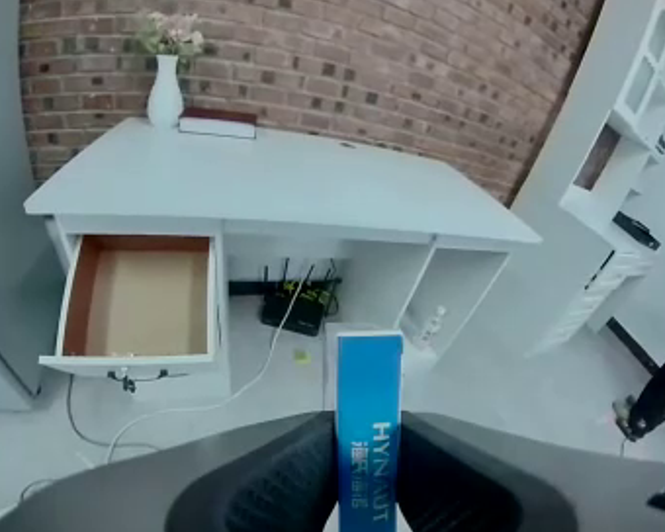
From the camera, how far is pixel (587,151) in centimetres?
108.0
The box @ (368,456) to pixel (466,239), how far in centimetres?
77.0
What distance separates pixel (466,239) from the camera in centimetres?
75.8
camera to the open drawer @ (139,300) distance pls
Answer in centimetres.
63.9
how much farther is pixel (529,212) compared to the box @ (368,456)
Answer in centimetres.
133.5
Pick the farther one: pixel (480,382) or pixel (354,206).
pixel (480,382)
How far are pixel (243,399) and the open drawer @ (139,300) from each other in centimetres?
57.2
